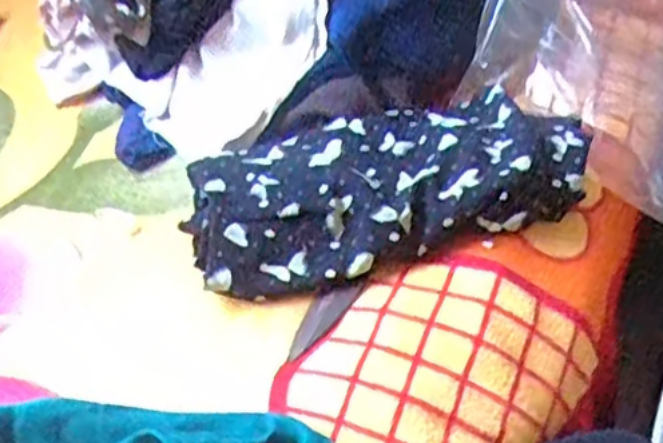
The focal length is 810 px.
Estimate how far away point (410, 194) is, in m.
0.571
